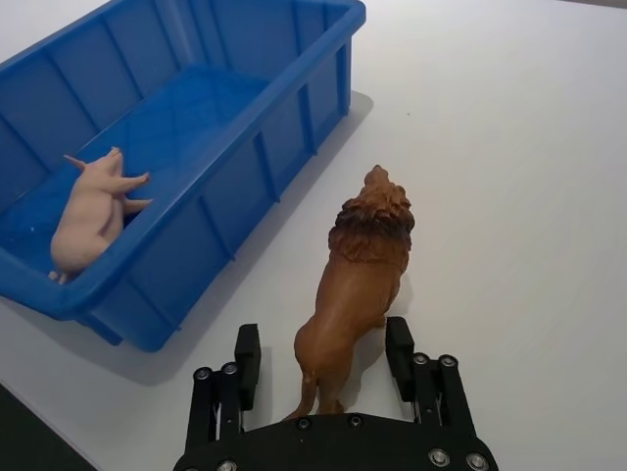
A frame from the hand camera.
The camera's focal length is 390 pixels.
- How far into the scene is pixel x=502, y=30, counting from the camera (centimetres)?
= 34
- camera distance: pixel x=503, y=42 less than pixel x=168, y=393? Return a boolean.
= false
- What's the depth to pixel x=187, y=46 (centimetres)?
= 33
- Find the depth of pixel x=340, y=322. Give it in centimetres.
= 14
